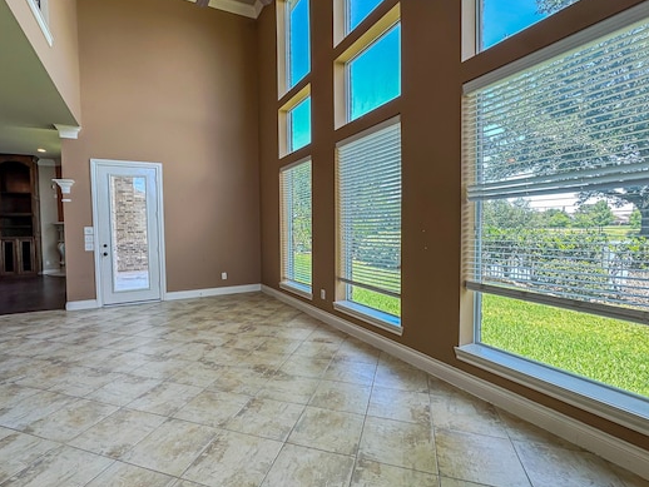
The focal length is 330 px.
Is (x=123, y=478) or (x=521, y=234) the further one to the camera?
(x=521, y=234)

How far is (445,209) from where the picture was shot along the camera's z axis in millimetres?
2674

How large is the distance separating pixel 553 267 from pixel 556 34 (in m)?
1.34

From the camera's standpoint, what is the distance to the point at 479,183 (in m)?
2.49

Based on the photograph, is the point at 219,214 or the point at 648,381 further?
the point at 219,214

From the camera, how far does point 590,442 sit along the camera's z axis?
1.92 metres

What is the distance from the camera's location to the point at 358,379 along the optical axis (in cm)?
272

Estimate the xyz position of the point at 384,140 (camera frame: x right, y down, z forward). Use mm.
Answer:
(564, -1005, 3320)

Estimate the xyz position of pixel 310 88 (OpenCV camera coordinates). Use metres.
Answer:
(-0.21, -2.09, 4.48)

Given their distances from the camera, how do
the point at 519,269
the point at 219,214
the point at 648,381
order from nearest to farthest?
the point at 648,381, the point at 519,269, the point at 219,214

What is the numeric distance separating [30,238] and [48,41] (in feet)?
23.9

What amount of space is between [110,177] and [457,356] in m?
5.30

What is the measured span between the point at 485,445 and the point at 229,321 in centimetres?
319

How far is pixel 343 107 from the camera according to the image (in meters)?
3.95

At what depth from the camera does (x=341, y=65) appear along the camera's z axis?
393 cm

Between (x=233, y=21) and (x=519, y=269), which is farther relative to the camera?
(x=233, y=21)

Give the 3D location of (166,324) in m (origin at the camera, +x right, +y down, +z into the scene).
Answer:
(-2.03, 1.04, 4.11)

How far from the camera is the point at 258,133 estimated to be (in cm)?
609

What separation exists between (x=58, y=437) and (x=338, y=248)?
296 cm

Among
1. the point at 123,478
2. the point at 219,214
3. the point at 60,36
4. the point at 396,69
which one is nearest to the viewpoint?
the point at 123,478

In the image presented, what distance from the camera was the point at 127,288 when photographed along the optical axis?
203 inches

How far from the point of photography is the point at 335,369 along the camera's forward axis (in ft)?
9.51

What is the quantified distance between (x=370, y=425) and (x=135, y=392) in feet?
5.63
